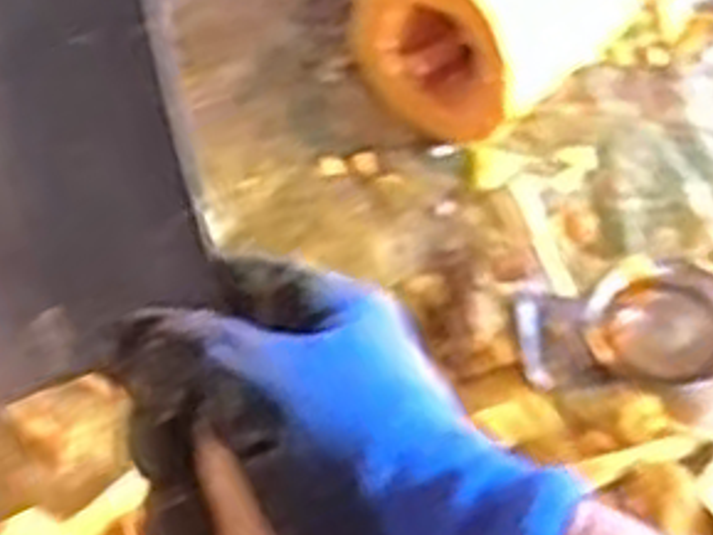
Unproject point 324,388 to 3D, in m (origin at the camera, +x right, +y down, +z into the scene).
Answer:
(-0.009, 0.031, 0.375)

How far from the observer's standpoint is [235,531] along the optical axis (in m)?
0.389

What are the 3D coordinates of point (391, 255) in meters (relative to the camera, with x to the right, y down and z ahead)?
(0.016, -0.006, 0.702)

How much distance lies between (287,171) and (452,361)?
0.131 m

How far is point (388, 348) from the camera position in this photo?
392 millimetres

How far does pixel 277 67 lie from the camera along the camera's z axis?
0.775m

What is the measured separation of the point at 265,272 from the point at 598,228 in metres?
0.353

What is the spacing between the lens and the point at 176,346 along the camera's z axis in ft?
1.267

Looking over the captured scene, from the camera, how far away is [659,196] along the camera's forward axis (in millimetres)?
759

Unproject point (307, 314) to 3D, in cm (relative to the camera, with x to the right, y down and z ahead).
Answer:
(-1.4, 1.3, 40.3)

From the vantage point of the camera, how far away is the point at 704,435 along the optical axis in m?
0.643

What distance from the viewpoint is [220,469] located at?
0.389m

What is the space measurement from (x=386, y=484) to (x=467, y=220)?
373mm

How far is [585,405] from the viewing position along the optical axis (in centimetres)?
65.2

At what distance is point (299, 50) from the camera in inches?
30.91
